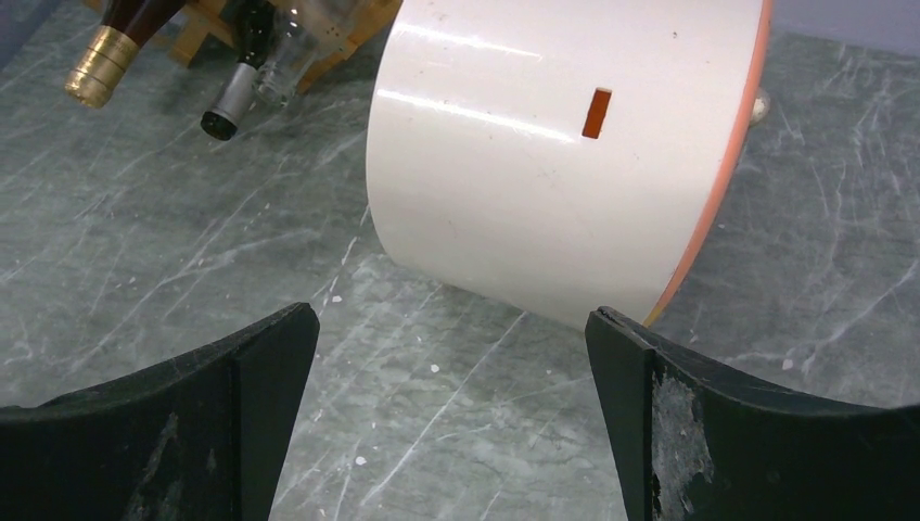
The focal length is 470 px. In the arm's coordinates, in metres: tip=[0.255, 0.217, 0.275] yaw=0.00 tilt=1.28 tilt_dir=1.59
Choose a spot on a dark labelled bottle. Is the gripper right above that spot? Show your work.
Dark labelled bottle: pixel (97, 78)
Spot straight below the gripper: (478, 407)
Error right in the image: about -0.299 m
Error up in the image: about 0.235 m
Image right, in the arm's axes = (cos(yaw), sin(yaw)) = (cos(0.00), sin(0.00)) = (1.000, 0.000)
Image up, in the arm's axes = (-sin(yaw), cos(yaw)) = (0.000, 1.000)
Move = error right * image right + error up * image up = -0.299 * (1.000, 0.000) + 0.235 * (0.000, 1.000) = (-0.299, 0.235) m
New position = tip + move = (0.255, 0.217) + (-0.299, 0.235) = (-0.044, 0.452) m
Distance to move = sqrt((-0.299)^2 + 0.235^2) = 0.380 m
Lined up (within 0.02 m)? 0.380 >= 0.02, so no
